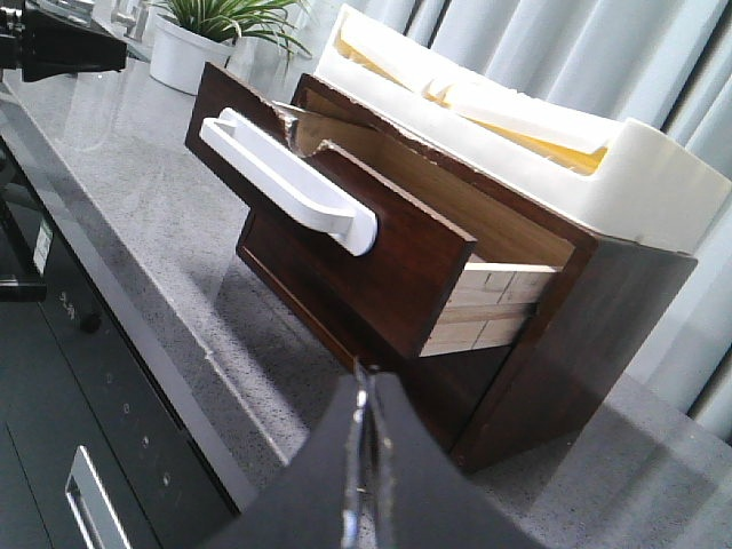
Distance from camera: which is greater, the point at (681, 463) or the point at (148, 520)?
The point at (681, 463).
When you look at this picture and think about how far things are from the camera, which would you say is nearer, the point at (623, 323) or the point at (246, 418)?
The closer one is the point at (246, 418).
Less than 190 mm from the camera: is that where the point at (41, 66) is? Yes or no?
No
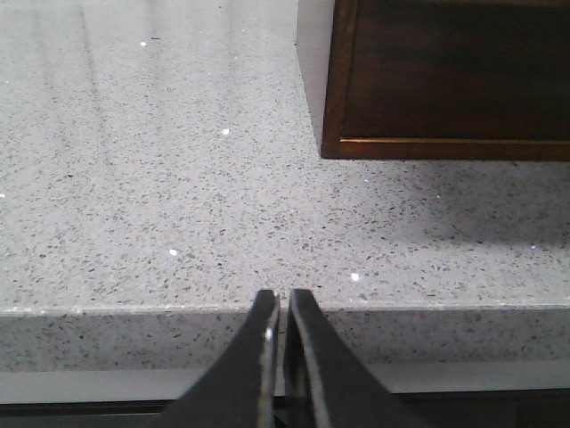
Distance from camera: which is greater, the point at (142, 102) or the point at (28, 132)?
The point at (142, 102).
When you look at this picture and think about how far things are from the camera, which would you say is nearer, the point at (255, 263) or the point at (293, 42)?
The closer one is the point at (255, 263).
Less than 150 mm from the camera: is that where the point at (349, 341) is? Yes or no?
No
